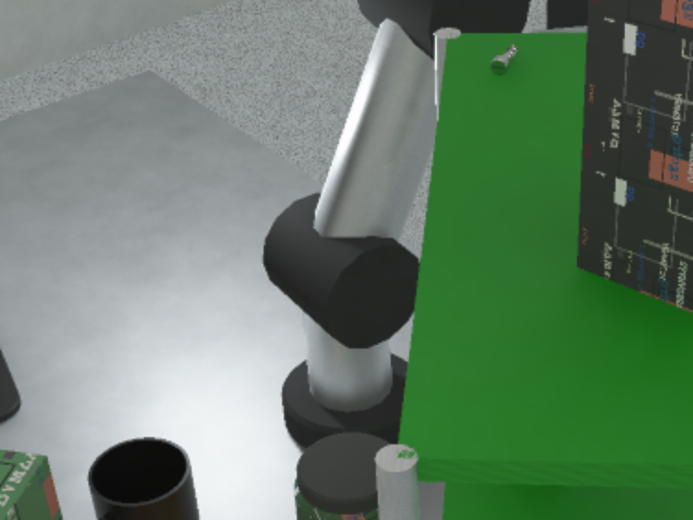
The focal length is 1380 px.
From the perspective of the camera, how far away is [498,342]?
548 mm

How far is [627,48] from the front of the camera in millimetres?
520

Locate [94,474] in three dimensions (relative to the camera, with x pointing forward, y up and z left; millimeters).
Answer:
(1105, -172, 201)

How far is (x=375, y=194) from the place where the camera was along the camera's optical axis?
112.2 cm

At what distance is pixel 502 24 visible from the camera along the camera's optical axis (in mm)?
1085

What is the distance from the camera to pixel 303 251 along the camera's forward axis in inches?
45.25

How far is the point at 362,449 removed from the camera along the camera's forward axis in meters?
1.015

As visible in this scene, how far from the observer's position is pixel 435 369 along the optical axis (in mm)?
536

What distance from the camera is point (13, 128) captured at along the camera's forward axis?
1796mm

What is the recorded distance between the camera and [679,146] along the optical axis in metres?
0.524
